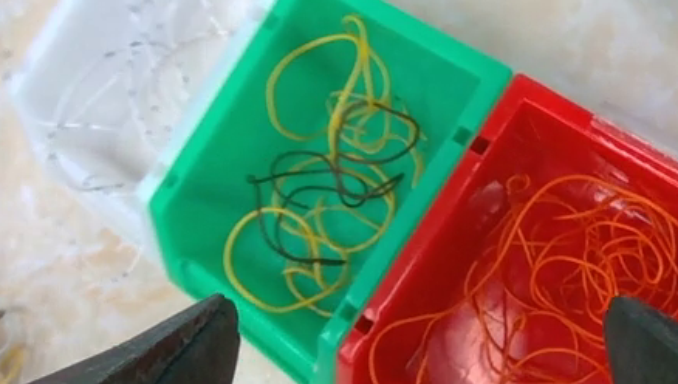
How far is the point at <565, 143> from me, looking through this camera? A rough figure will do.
27 centimetres
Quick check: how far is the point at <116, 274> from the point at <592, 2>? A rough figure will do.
32 centimetres
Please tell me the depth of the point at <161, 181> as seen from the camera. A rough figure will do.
34 centimetres
